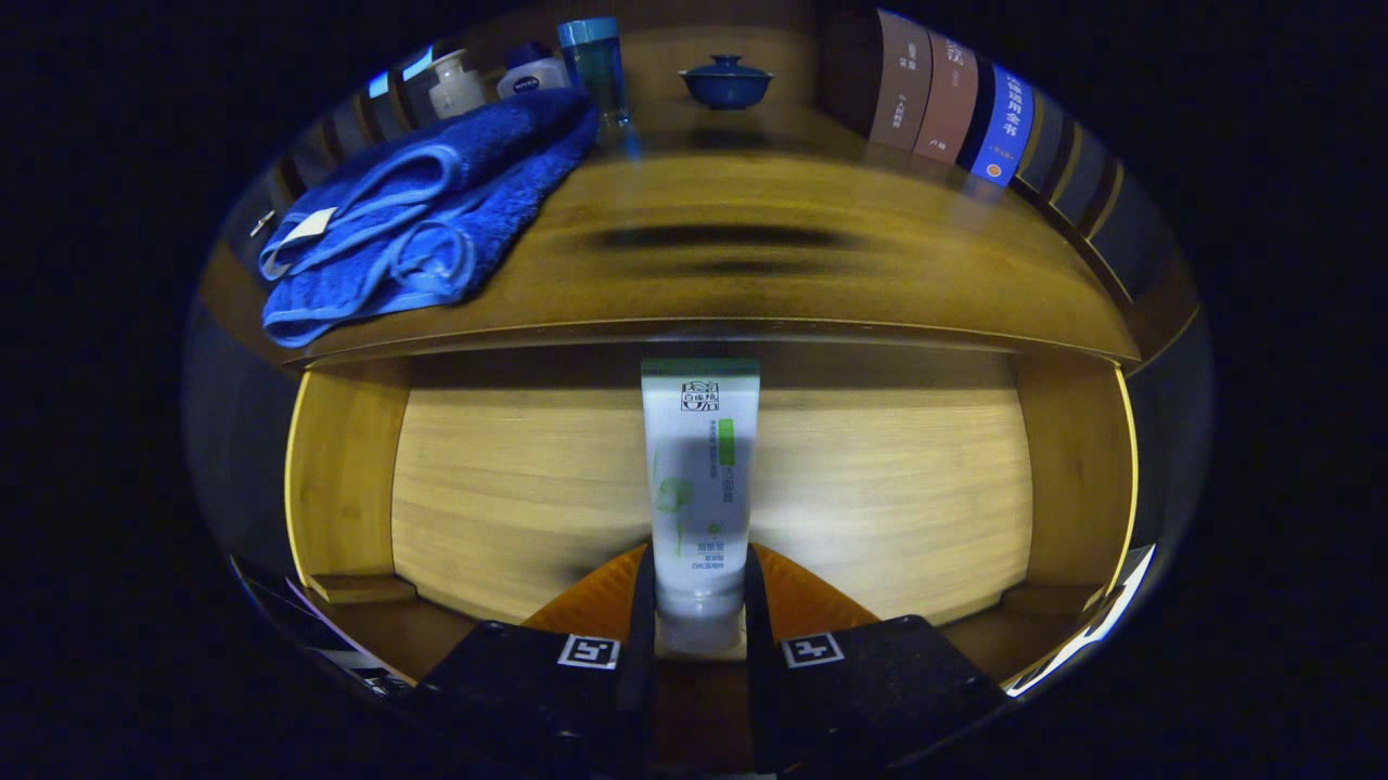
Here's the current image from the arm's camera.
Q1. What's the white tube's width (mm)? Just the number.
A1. 32

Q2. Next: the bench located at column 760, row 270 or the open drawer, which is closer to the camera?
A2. bench

